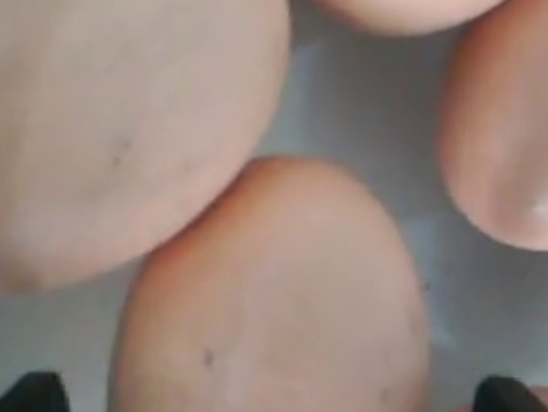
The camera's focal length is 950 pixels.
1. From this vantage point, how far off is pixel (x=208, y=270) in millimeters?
Approximately 111 mm.
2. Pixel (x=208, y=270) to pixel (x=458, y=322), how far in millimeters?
Approximately 81 mm.
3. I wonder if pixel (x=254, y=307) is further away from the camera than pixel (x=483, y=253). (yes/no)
No.
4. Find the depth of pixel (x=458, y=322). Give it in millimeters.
Approximately 178 mm.
